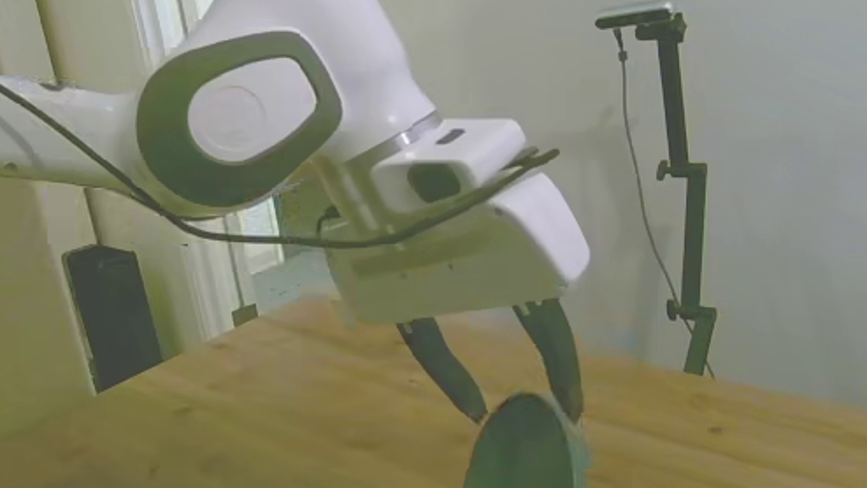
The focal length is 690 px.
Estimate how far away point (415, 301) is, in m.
0.47
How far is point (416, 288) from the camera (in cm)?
46.6
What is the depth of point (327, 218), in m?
0.51
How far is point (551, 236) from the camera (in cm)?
39.0
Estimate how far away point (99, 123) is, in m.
0.45
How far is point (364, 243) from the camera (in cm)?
47.6
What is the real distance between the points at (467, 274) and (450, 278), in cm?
1.5
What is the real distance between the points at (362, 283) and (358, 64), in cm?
16.9
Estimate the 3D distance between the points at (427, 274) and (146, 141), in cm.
19.2
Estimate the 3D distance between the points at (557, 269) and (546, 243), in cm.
1.6
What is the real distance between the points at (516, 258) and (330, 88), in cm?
14.4
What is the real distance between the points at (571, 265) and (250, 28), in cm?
22.4
